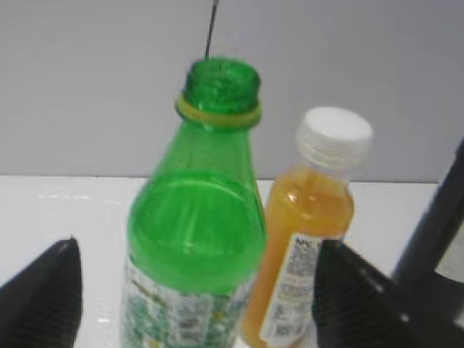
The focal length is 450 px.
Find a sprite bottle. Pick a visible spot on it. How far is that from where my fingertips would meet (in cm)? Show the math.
Where the fingertips would meet: pixel (197, 275), depth ≈ 12.0 cm
Sprite bottle: pixel (196, 249), depth ≈ 17.3 cm
Ahead = object depth − fingertip depth = 17.3 − 12.0 = 5.3 cm
Right of the fingertips ≈ 0.1 cm
Down from the fingertips ≈ 0.5 cm
Total distance = √(ahead² + right² + down²) = √(5.3² + 0.1² + 0.5²) = 5.3 cm
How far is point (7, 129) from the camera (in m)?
0.440
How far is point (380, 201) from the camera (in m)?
0.501
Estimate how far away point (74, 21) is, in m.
0.387
